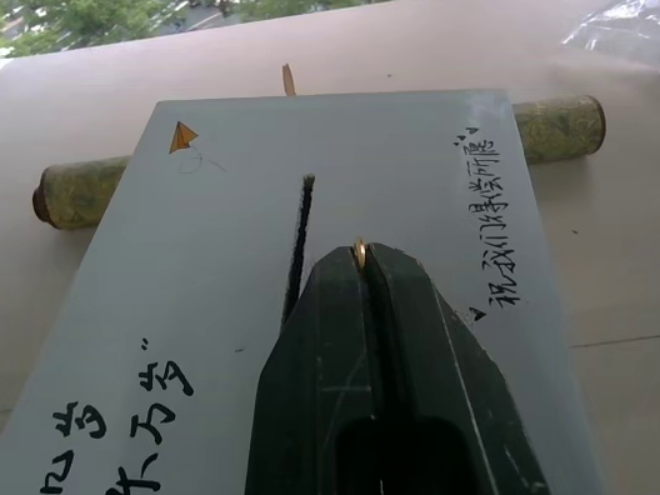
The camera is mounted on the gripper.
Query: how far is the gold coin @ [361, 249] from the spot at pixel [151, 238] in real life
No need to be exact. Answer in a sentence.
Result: The Euclidean distance from the spot at pixel [151, 238] to the gold coin @ [361, 249] measures 7 cm.
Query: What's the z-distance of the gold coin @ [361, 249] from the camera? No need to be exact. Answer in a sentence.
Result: The depth of the gold coin @ [361, 249] is 9 cm.
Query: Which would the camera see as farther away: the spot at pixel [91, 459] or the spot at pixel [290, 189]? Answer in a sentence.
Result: Of the spot at pixel [91, 459] and the spot at pixel [290, 189], the one sitting further away is the spot at pixel [290, 189].
